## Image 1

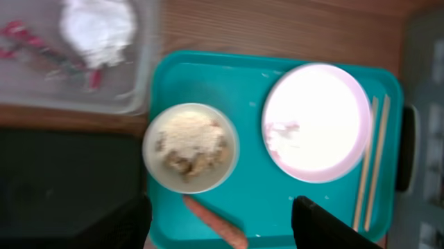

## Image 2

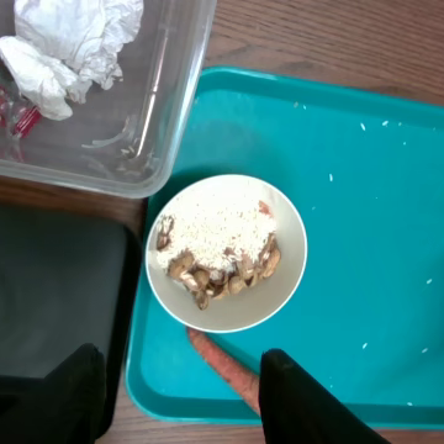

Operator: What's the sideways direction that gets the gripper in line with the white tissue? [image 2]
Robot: left
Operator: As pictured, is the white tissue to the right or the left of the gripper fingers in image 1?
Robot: left
